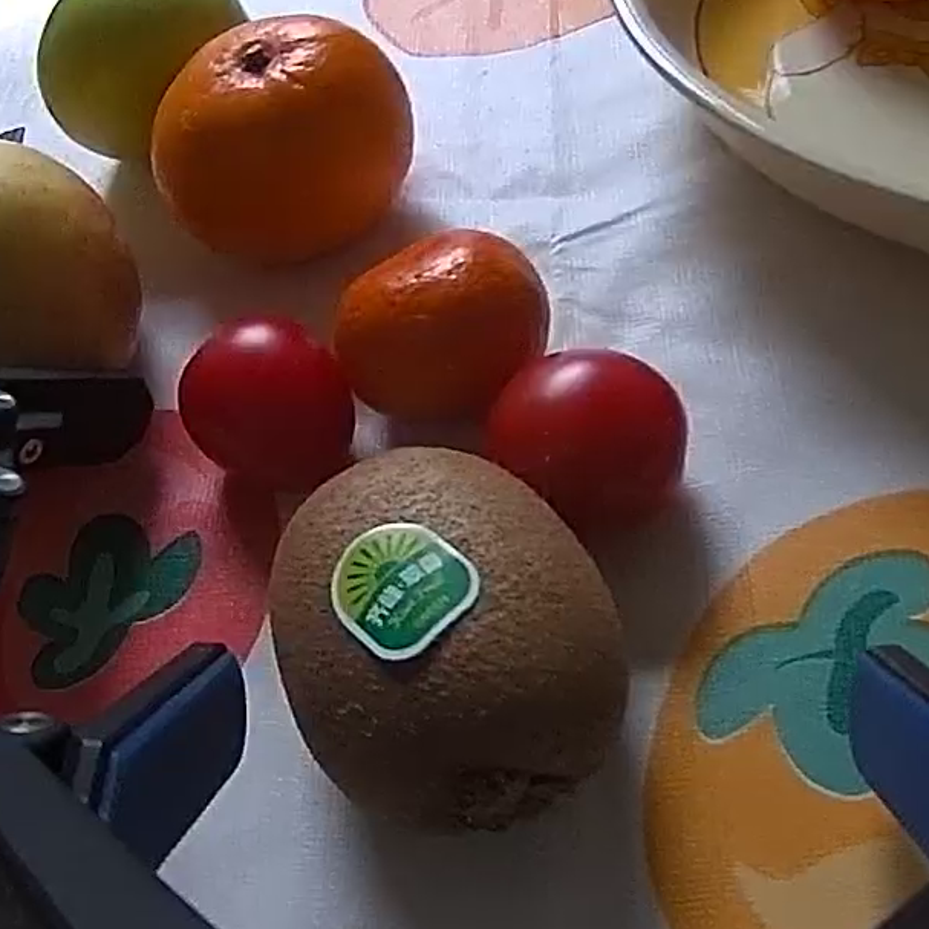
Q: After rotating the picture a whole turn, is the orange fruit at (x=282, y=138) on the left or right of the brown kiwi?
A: left
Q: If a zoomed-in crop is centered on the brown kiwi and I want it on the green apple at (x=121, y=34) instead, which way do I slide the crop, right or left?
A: left
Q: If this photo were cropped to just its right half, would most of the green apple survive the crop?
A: no
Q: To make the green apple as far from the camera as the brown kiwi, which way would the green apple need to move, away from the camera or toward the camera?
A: toward the camera
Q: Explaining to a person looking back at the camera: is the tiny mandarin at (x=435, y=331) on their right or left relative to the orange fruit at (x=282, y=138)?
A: left
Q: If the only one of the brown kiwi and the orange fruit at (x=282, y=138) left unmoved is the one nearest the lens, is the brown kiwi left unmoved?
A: yes
